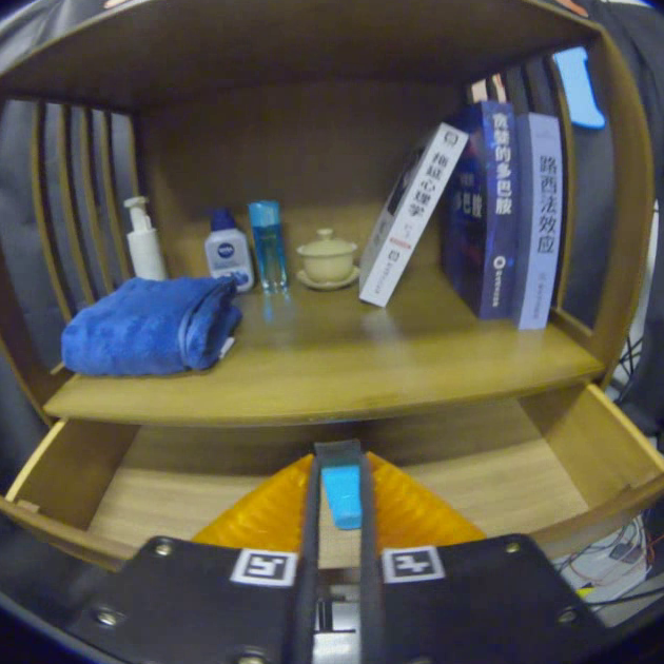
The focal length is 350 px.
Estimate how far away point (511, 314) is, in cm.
33.7
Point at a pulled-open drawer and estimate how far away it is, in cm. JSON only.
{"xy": [599, 442], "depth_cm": 22.0}
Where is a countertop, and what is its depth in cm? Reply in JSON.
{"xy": [346, 368], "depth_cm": 28.2}
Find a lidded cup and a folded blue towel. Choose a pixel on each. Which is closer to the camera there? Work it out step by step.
Lidded cup: pixel (327, 257), depth ≈ 42.6 cm
Folded blue towel: pixel (151, 326), depth ≈ 26.6 cm
Comparison: 26.6 < 42.6
Closer to the camera: folded blue towel
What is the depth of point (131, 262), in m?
0.418
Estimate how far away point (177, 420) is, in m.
0.233
